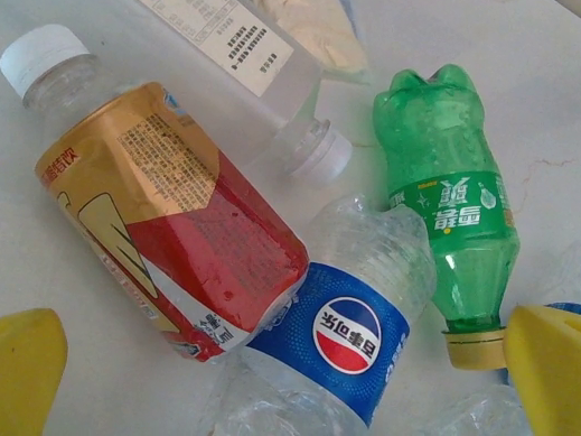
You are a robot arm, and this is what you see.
Q1. Compared with panning right, does panning the camera left carry less or more chance of the white cap near (44, 55) blocking the middle of the view?
A1. More.

Q2. With view-space z negative in front of the camera, would the gold-and-red labelled bottle near (165, 223) or the green bottle near (443, 179) have a z of greater magnitude? Answer the green bottle near (443, 179) or the gold-and-red labelled bottle near (165, 223).
A2. The green bottle.

Q3. Pushing the white cap near (44, 55) in a straight line until it touches the gold-and-red labelled bottle near (165, 223): which way does the white cap near (44, 55) travel in the camera's view, right or left?
A3. Right.

Q4. Which side edge of the image, left or right, would the gold-and-red labelled bottle near (165, 223) reach first if pushed sideways along the shortest route out?
A4. Left.

